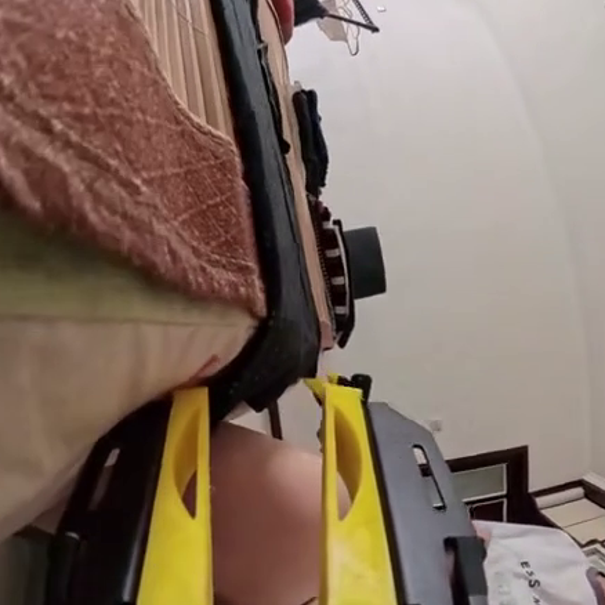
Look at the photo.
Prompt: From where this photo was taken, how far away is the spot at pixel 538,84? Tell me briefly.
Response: 3.49 m from the camera.

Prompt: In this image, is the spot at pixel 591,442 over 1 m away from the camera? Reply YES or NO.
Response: YES.

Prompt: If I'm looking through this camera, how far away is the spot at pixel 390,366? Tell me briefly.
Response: About 3.66 m from the camera.

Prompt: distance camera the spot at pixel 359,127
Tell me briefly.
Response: 3.84 m, roughly.

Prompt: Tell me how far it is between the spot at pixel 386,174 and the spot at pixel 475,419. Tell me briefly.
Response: Around 2.51 m.

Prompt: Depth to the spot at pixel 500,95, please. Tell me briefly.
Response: Looks like 3.58 m.

